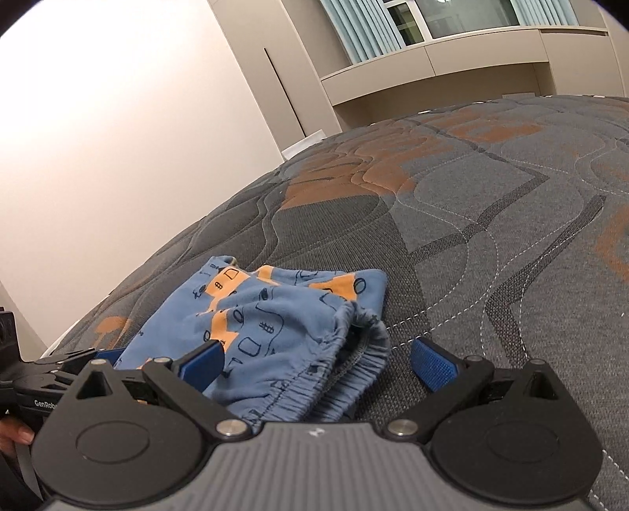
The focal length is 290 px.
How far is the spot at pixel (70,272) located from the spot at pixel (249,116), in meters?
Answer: 1.499
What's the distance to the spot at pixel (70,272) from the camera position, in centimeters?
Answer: 102.0
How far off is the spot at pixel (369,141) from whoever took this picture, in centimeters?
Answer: 76.8
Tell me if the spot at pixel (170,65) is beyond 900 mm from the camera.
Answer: Yes
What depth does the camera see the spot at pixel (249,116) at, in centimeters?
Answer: 177.4
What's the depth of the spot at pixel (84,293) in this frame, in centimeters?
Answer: 108.2
